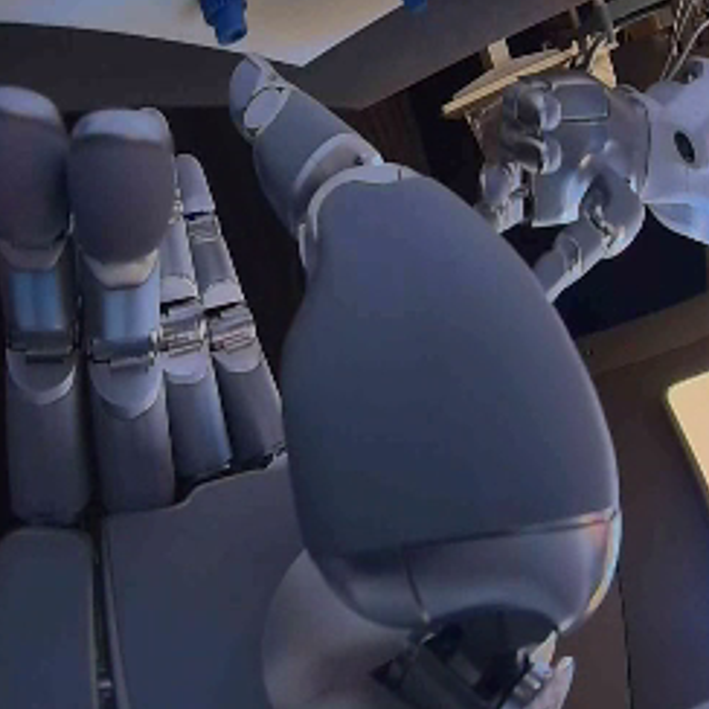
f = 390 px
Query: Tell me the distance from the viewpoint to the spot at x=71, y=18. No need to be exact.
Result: 4 in.
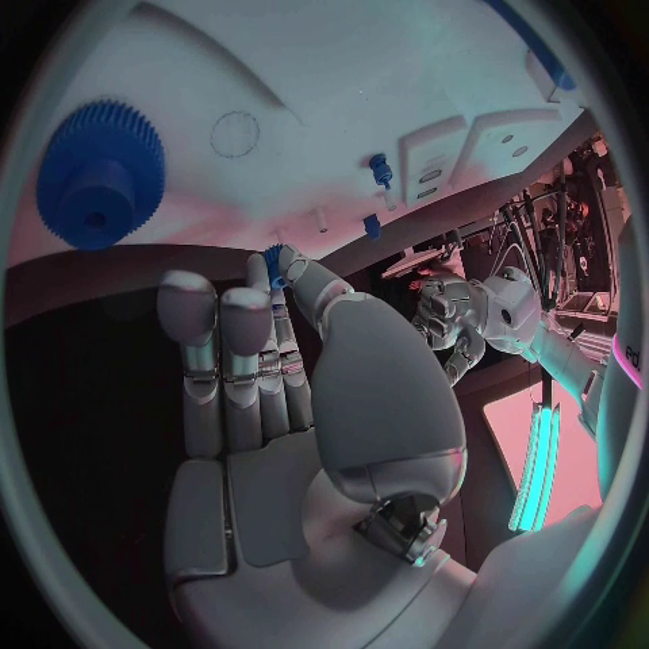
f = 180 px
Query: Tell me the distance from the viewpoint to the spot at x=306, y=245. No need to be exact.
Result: 10 in.
